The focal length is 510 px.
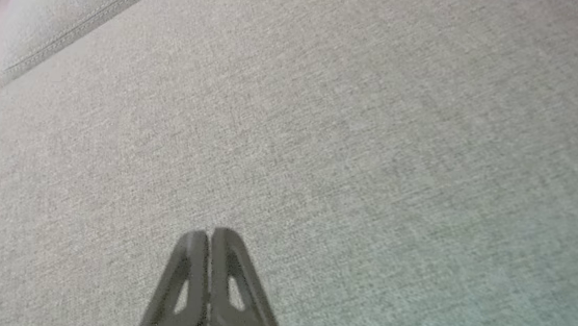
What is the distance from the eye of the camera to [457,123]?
183mm

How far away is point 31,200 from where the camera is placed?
24.3cm

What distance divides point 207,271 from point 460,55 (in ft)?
0.495

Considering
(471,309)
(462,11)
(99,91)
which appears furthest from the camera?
(99,91)

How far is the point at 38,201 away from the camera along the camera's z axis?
24.0cm

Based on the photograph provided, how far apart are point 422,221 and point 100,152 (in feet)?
0.524

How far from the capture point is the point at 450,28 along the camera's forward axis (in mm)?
215

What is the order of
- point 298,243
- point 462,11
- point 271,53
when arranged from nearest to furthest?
point 298,243 → point 462,11 → point 271,53

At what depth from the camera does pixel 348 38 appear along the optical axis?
234 millimetres

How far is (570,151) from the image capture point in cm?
16.4

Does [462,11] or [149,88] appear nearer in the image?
[462,11]

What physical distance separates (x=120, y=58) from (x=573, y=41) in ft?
0.775

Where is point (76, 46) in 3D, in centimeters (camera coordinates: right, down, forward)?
(-16.6, -9.2, 38.8)

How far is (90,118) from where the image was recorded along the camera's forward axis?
10.85 inches

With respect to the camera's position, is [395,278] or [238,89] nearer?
[395,278]

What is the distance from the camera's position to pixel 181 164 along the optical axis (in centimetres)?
21.9

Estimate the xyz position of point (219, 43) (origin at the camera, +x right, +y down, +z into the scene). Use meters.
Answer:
(-0.037, -0.063, 0.275)

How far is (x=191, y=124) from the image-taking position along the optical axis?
0.234 m

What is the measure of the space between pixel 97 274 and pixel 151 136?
74 mm

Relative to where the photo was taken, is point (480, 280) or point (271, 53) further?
point (271, 53)

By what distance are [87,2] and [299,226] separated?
482mm

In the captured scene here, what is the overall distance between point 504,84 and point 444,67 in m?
0.023

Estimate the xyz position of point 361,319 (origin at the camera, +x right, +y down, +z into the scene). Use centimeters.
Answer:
(2.1, 4.5, 15.1)
